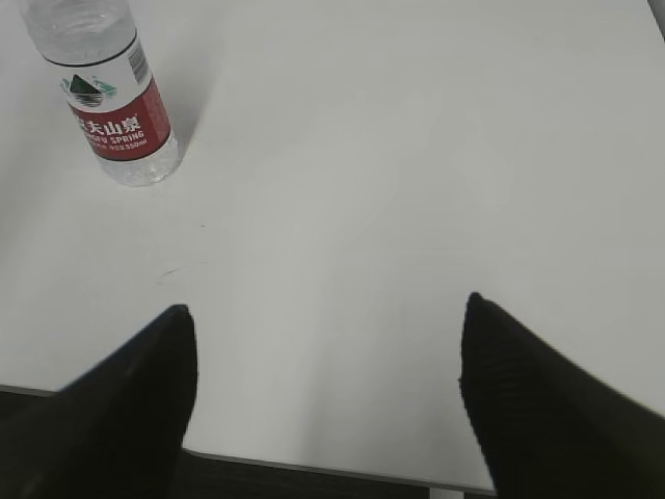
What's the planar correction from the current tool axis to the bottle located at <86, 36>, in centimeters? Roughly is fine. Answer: left 15 centimeters, then up 5 centimeters
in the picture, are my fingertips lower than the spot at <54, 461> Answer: no
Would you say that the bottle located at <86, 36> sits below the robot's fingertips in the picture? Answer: no
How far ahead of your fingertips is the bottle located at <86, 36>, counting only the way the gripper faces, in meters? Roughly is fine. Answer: 0.24 meters
